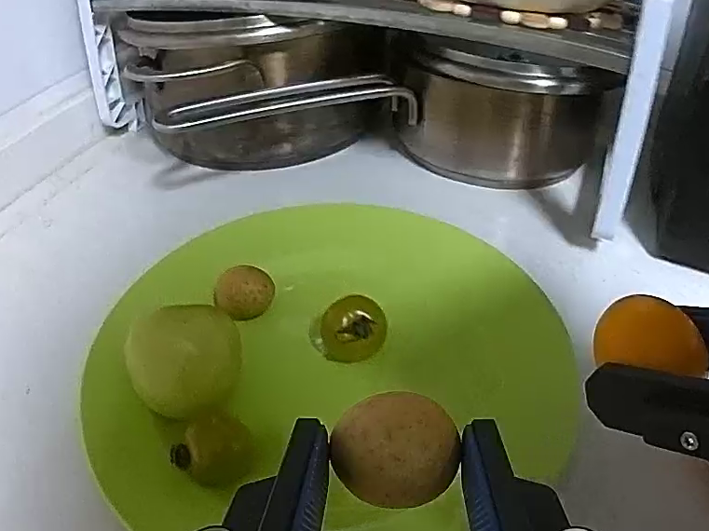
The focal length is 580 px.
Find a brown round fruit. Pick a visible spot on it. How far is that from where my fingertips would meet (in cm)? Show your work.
Where the fingertips would meet: pixel (393, 439), depth ≈ 13.1 cm
Brown round fruit: pixel (392, 449), depth ≈ 11.4 cm
Ahead = object depth − fingertip depth = 11.4 − 13.1 = -1.7 cm
Right of the fingertips ≈ 0.0 cm
Down from the fingertips ≈ -0.2 cm
Distance = √(ahead² + right² + down²) = √((-1.7)² + 0.0² + (-0.2)²) = 1.7 cm
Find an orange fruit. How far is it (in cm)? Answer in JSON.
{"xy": [641, 332], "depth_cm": 14.9}
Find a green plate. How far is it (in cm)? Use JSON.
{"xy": [475, 340], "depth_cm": 26.8}
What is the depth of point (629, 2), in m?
0.31
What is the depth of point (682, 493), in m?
0.21
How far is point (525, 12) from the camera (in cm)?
27.2
